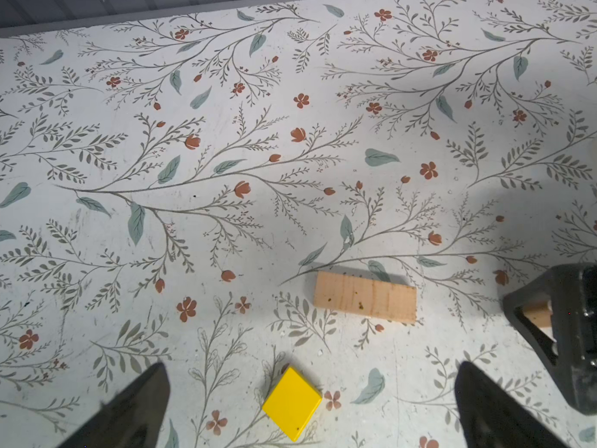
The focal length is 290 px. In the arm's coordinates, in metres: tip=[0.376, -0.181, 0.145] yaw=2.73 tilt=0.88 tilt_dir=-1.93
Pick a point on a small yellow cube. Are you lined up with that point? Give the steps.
Small yellow cube: at (291, 404)
Going straight down, the gripper lands at: (319, 365)
Error right in the picture ≈ -0.019 m
Error up in the picture ≈ -0.022 m
Picture right, in the arm's axes = (cos(yaw), sin(yaw)) = (cos(2.73), sin(2.73)) = (-0.916, 0.400)
Picture up, in the arm's axes = (-sin(yaw), cos(yaw)) = (-0.400, -0.916)
Move = error right × picture right + error up × picture up = -0.019 × (-0.916, 0.400) + (-0.022) × (-0.400, -0.916) = (0.026, 0.013) m
New position = tip + move = (0.376, -0.181) + (0.026, 0.013) = (0.402, -0.168) m
Length of the move = √(0.026² + 0.013²) = 0.029 m
Lined up (within 0.02 m)? 0.029 ≥ 0.02, so no
